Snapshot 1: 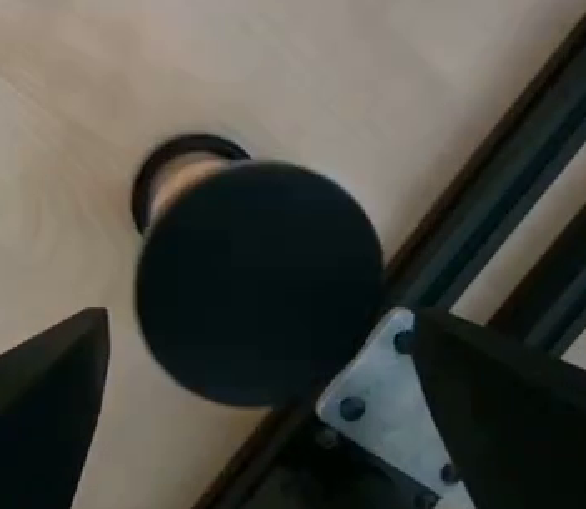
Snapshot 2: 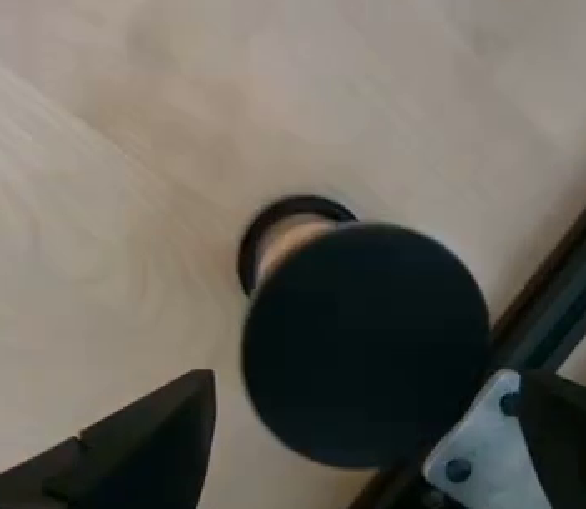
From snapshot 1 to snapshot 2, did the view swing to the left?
yes

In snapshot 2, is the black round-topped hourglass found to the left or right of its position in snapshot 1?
right

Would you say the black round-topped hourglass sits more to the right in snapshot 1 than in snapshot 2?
no

